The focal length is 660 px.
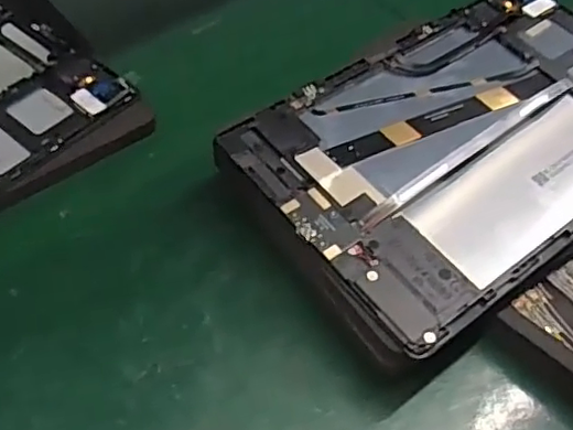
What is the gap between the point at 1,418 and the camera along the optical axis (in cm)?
30.2

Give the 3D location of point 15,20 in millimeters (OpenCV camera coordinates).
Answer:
(-178, -129, 444)

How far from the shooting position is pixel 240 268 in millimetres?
344

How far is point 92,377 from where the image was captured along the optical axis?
1.022 ft

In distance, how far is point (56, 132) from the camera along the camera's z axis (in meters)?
0.390

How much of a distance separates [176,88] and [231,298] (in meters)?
0.155

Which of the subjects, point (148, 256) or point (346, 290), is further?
point (148, 256)

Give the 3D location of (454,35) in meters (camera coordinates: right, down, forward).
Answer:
(0.099, -0.106, 0.388)

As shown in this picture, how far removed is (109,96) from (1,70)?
73 millimetres

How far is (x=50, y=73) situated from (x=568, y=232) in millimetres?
314

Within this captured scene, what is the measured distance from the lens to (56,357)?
12.52 inches

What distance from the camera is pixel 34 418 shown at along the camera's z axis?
0.302 m

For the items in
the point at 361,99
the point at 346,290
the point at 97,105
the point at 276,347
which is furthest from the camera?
the point at 97,105

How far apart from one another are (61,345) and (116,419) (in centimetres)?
4.7

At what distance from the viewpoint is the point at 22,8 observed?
17.78 inches

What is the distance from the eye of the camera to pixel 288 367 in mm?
314

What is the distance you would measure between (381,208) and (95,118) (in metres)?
0.188

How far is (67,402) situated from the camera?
0.305 metres

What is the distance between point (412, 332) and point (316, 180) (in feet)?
0.291

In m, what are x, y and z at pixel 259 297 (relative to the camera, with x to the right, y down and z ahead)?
(-0.013, 0.041, 0.334)

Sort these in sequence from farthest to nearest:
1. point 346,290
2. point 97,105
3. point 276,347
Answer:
point 97,105
point 276,347
point 346,290

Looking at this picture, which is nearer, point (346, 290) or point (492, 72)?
point (346, 290)

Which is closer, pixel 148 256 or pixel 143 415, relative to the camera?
pixel 143 415
